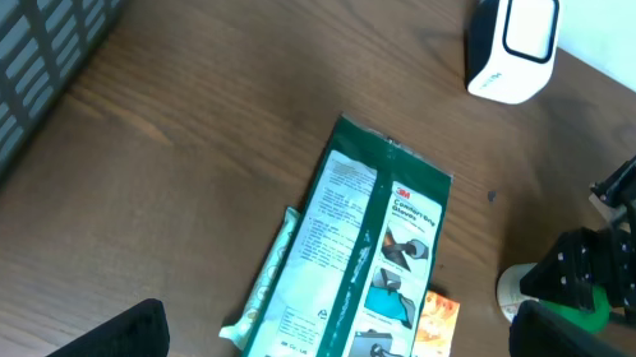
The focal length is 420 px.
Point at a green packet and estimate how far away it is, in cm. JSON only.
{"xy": [328, 347], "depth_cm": 32.6}
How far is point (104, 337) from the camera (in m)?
0.07
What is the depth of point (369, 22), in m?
0.48
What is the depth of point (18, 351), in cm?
29.3
